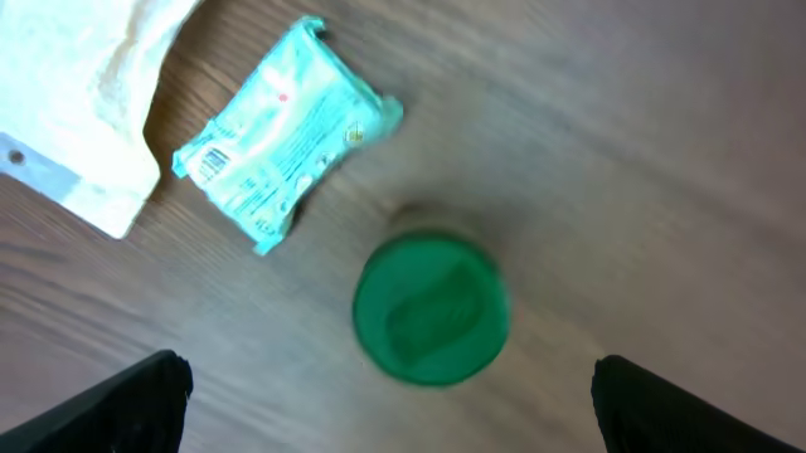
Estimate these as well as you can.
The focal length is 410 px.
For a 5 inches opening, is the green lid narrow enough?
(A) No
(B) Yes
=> B
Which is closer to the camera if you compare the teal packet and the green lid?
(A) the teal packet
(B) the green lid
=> B
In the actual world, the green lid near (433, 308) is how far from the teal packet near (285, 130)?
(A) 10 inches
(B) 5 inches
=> B
